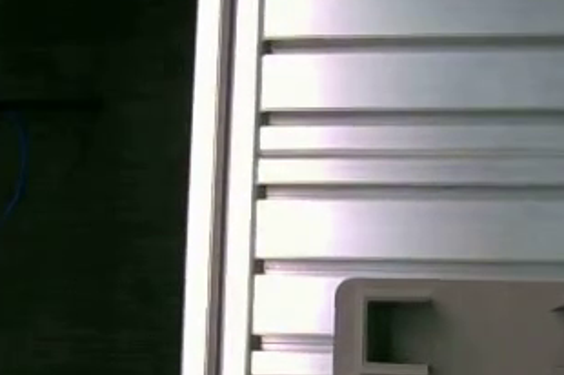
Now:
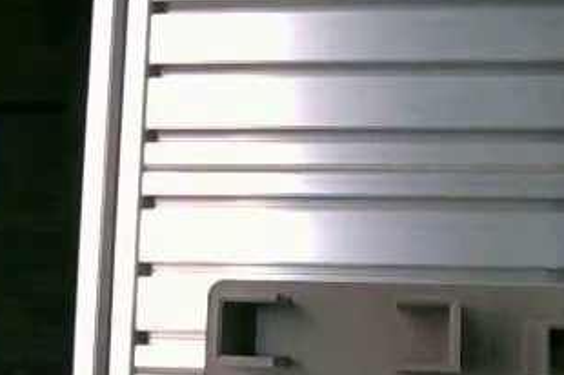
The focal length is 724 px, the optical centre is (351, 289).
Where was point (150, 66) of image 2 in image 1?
[263, 41]
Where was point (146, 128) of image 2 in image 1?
[260, 110]
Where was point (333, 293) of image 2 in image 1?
[477, 293]
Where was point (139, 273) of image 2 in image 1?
[254, 271]
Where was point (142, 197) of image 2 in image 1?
[257, 186]
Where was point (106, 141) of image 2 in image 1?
[216, 124]
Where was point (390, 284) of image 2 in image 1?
[540, 283]
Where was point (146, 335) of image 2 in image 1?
[260, 340]
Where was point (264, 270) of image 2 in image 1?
[395, 267]
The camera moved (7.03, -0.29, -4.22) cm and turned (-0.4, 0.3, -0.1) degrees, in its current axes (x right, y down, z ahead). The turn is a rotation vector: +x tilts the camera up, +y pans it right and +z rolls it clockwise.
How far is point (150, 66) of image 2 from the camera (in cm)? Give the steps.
In image 1: (263, 41)
Lens distortion: small
With the camera's turn undone = (263, 41) rotated by (0.4, -0.3, 0.1) degrees = (259, 35)
Shift in x = 259 - 150 = 109 px
Pixels from centre = 259 - 351 = -92 px
Depth = (focal length * move right - pixels from centre * move ahead) / shift = (724 * 7.03 - (-92) * (-4.22)) / 109 = (5089.72 - 388.24) / 109 = 4701.48 / 109 = 43.1 cm
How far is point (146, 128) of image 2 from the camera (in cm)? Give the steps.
In image 1: (260, 110)
Lens distortion: small
With the camera's turn undone = (260, 110) rotated by (0.4, -0.3, 0.1) degrees = (256, 104)
Shift in x = 256 - 146 = 110 px
Pixels from centre = 256 - 351 = -95 px
Depth = (focal length * move right - pixels from centre * move ahead) / shift = (724 * 7.03 - (-95) * (-4.22)) / 110 = (5089.72 - 400.9) / 110 = 4688.82 / 110 = 42.6 cm
